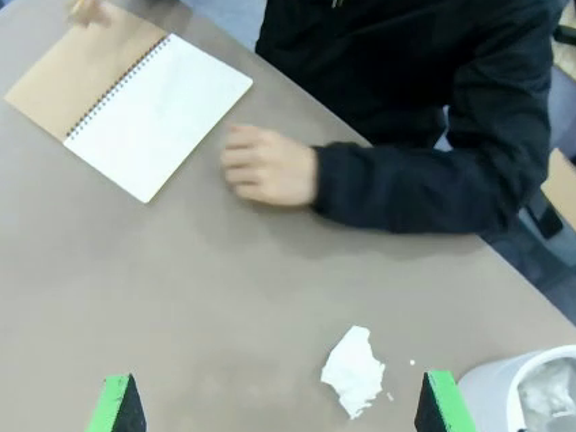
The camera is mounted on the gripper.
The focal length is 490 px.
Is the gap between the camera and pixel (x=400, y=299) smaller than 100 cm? Yes
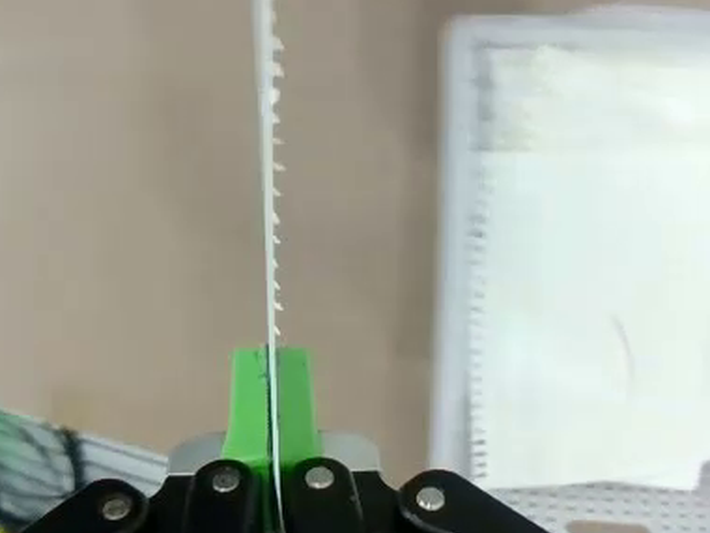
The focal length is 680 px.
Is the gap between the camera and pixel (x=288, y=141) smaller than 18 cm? No
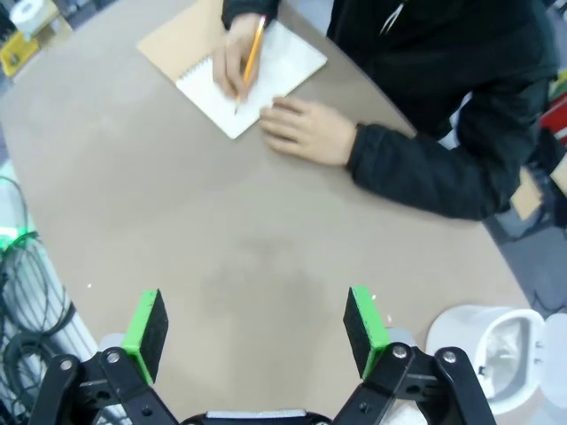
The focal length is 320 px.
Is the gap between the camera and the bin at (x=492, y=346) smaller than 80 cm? Yes
